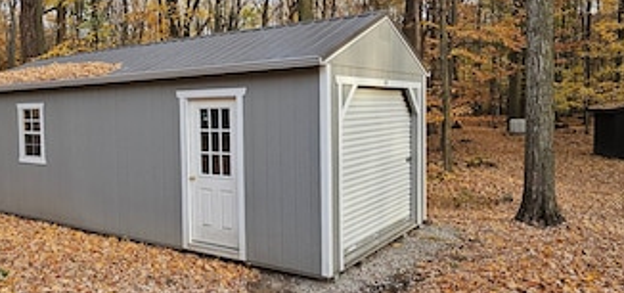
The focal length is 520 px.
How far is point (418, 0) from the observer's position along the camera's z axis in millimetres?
14065

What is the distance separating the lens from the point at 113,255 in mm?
5985

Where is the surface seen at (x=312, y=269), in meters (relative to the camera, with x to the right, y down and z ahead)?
(-0.03, 1.29, 5.55)

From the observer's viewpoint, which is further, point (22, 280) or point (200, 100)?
point (200, 100)

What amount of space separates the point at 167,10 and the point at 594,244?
44.0ft

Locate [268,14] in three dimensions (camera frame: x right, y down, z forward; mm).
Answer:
(-1848, -5385, 20803)

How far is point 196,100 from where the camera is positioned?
20.0 ft

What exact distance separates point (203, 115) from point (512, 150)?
12.3 meters

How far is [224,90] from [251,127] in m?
0.53

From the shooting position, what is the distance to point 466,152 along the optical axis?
15949 mm

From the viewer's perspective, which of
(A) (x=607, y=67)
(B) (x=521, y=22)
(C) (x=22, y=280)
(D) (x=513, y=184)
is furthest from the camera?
(A) (x=607, y=67)

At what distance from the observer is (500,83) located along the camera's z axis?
23933 mm

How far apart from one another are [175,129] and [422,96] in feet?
12.4

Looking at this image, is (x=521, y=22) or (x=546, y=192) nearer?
(x=546, y=192)

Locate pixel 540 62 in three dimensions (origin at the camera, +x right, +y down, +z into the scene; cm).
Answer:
(303, -116, 751)

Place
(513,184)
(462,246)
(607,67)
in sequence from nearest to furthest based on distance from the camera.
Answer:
(462,246) → (513,184) → (607,67)

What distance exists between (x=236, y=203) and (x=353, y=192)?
1.36 m

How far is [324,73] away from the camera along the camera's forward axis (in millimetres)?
5216

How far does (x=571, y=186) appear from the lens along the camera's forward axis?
36.8 ft

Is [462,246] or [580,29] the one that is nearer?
[462,246]

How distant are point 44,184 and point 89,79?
2060 mm

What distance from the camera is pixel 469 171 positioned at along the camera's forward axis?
1293 cm

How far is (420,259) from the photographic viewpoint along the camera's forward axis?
21.3ft
